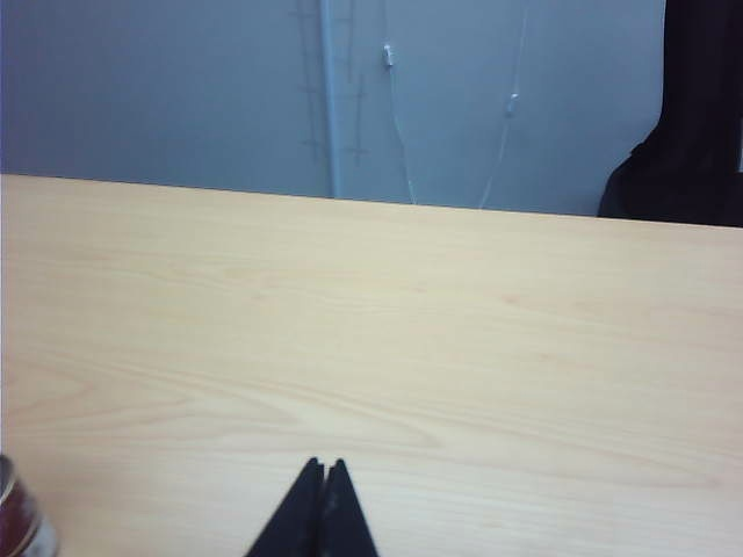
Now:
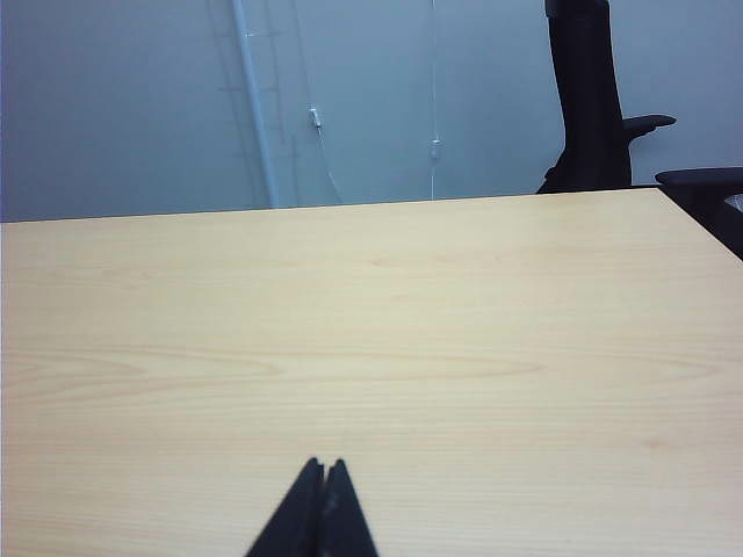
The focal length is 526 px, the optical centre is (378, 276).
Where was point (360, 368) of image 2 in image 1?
[528, 452]
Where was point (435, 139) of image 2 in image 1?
[515, 93]
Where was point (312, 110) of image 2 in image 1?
[386, 48]
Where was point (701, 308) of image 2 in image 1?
out of view
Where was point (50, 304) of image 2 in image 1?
[178, 307]
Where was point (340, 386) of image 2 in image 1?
[512, 476]
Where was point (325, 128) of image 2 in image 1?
[397, 68]
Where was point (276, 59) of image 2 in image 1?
out of view
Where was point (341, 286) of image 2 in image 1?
[481, 327]
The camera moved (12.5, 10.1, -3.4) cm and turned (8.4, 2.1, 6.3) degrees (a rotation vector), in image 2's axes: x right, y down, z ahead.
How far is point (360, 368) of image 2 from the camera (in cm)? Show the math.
In image 1: (528, 452)
Lens distortion: small
With the camera's turn undone = (528, 452) rotated by (-8.4, -2.1, -6.3) degrees = (539, 522)
Shift in x = 539 - 360 = 179 px
Pixels from centre = 539 - 378 = 161 px
Depth = (focal length * move right - pixels from centre * move ahead) / shift = (526 * 12.5 - 161 * (-3.4)) / 179 = (6575 - (-547.4)) / 179 = 7122.4 / 179 = 39.8 cm
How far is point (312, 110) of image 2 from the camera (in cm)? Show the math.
In image 1: (386, 48)
Lens distortion: small
With the camera's turn undone = (386, 48) rotated by (-8.4, -2.1, -6.3) degrees = (347, 136)
Shift in x = 347 - 312 = 35 px
Pixels from centre = 347 - 378 = -31 px
Depth = (focal length * move right - pixels from centre * move ahead) / shift = (526 * 12.5 - (-31) * (-3.4)) / 35 = (6575 - 105.4) / 35 = 6469.6 / 35 = 184.8 cm
